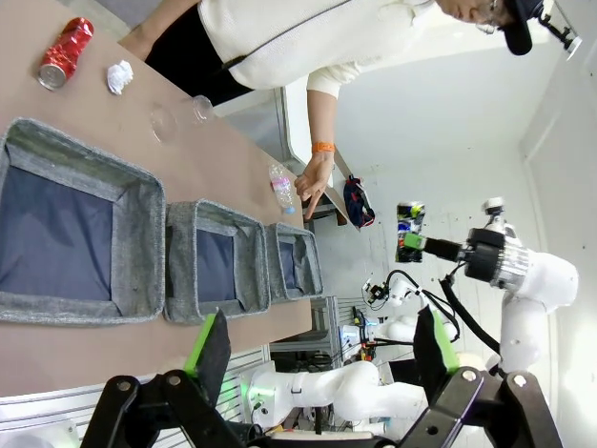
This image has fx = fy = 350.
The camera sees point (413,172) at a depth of 3.47 metres.
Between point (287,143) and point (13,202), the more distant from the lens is point (287,143).
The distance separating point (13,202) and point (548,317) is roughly 3.78 metres.
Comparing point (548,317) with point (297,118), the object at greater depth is point (548,317).
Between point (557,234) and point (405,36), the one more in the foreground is point (405,36).
